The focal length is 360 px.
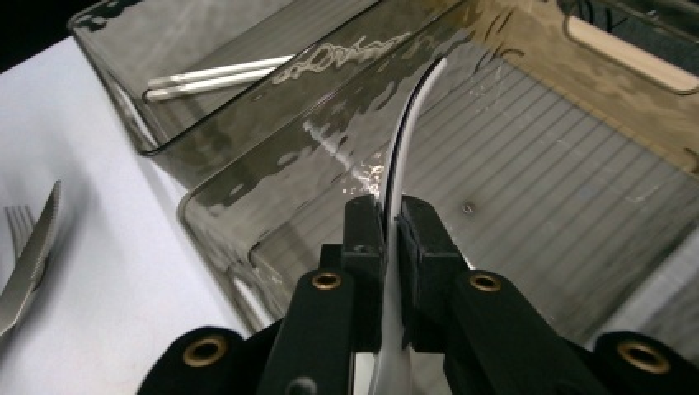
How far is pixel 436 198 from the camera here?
0.231 metres

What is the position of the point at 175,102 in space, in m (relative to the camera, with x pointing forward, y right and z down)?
(0.302, -0.147, -0.080)

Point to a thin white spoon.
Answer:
[408,140]

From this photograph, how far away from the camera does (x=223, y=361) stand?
2.12 inches

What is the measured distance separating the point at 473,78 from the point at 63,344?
335 millimetres

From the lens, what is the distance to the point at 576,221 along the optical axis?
21.1 centimetres

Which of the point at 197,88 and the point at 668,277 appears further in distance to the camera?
the point at 197,88

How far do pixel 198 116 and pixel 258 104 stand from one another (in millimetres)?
119

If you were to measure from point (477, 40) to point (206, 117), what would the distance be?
210 mm

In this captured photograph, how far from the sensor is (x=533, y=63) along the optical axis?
25.9 cm

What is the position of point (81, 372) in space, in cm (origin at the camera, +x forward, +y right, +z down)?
(21.7, -16.4, 10.7)

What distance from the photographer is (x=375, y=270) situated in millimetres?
73

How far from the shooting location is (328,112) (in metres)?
0.199

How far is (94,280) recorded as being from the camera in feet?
0.800

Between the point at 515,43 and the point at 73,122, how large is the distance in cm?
37.4

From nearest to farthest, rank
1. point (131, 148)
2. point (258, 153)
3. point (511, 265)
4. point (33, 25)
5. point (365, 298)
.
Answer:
1. point (365, 298)
2. point (258, 153)
3. point (511, 265)
4. point (131, 148)
5. point (33, 25)

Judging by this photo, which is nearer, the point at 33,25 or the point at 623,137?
the point at 623,137

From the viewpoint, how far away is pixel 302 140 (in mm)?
199
